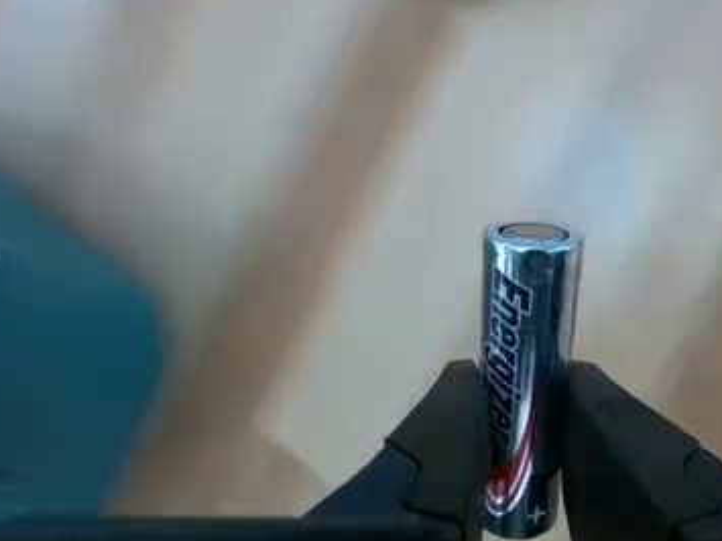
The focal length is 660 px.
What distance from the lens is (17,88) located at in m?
0.267

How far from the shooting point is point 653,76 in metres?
0.161

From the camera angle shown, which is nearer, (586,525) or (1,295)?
(586,525)

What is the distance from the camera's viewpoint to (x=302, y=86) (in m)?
0.210

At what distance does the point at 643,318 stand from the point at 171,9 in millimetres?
182

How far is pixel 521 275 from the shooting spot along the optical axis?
3.42 inches

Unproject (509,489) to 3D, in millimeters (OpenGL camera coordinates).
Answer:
(22, -32, -94)

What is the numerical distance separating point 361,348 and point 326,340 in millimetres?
12

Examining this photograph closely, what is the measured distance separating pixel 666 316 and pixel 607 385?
0.081 metres

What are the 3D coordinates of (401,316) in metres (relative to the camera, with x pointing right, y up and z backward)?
(0.013, -0.014, -0.195)

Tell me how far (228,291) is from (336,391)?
5.0cm

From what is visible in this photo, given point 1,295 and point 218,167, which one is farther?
point 218,167

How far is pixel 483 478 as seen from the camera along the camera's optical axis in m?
0.084

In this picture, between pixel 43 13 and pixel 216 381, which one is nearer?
pixel 216 381

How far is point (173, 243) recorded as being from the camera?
0.234m

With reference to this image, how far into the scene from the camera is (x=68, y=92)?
0.836 feet

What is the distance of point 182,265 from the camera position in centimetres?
23.2

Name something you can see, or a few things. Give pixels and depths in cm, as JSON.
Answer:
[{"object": "silver battery", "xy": [529, 371], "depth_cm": 9.0}]
